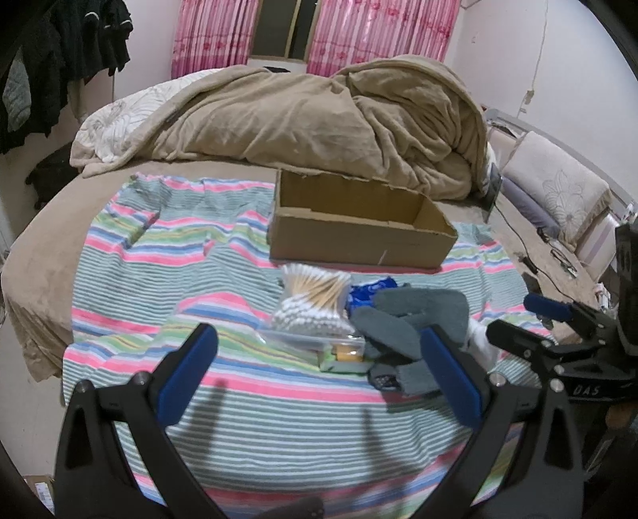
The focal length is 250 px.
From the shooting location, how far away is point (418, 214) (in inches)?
16.07

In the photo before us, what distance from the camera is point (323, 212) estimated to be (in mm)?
388

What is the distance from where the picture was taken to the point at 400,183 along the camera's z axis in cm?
59.4

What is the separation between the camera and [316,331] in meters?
0.19

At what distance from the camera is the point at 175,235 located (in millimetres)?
296

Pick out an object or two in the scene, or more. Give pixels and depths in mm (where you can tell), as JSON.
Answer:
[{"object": "striped cloth", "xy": [160, 280], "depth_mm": 251}, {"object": "grey knitted glove", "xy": [411, 319], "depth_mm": 198}, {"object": "heaped tan blanket", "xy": [319, 120], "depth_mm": 506}, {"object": "blue packet", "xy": [369, 292]}, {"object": "open cardboard box", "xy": [359, 232], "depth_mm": 276}]

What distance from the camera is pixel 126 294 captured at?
22.0cm

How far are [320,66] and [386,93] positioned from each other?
2249 mm

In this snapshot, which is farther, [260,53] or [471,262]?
[260,53]

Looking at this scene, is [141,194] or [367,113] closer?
[141,194]

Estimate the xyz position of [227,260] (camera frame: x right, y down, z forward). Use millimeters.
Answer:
(-93, 2, 242)

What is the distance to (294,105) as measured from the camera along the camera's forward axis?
1.650ft

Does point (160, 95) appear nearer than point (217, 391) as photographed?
No

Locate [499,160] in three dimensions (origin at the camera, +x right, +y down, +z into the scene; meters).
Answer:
(1.323, -0.711, 1.312)

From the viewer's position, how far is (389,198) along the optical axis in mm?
387

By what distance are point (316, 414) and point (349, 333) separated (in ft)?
0.23

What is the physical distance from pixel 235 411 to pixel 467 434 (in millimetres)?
191

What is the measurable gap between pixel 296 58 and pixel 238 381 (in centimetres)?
306.1
